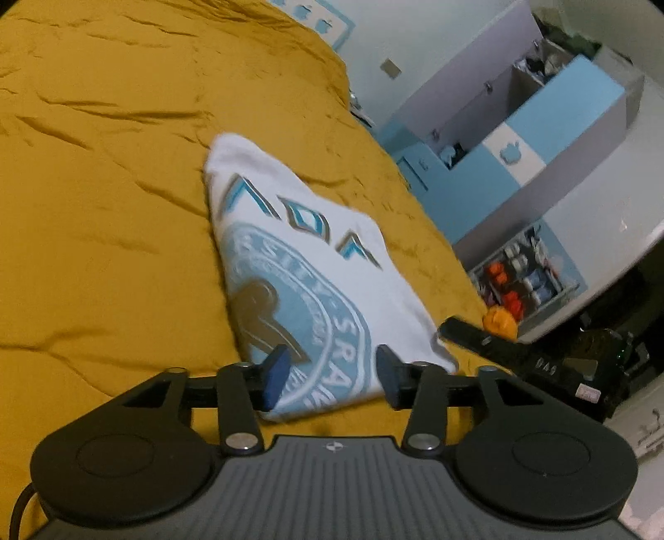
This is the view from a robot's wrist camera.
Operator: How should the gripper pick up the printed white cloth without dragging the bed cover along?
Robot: Pinch a raised fold of the white cloth gently and lift it straight up, keeping the fingertips clear of the yellow cover.
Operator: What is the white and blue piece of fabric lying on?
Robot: It is lying on a mustard-yellow bedspread.
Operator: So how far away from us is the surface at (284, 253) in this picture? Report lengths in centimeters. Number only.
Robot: 27.8
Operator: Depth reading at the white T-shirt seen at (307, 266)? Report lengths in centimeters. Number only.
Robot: 28.8
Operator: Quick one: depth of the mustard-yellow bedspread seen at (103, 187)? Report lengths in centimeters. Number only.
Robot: 21.5
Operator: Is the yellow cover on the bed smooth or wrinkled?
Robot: Wrinkled
